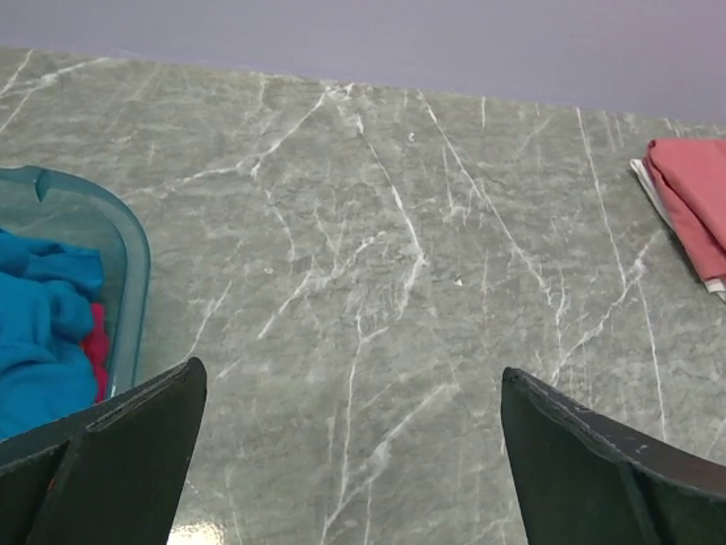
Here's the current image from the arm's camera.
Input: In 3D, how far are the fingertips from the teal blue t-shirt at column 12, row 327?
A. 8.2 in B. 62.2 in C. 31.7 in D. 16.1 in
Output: A
